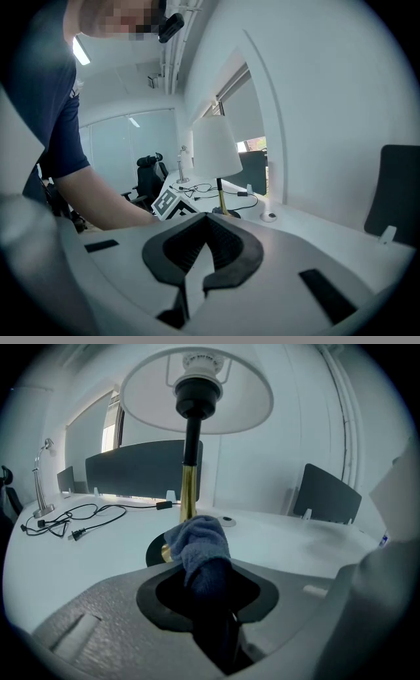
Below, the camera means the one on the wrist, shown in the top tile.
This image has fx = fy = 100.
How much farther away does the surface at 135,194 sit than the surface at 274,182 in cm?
155.1 centimetres
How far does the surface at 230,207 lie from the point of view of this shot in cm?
47.0 centimetres
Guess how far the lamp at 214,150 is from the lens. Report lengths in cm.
25.9 centimetres
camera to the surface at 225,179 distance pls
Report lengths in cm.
85.7 centimetres
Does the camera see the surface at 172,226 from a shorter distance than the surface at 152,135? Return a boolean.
true
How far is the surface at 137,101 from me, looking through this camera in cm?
185.8 centimetres
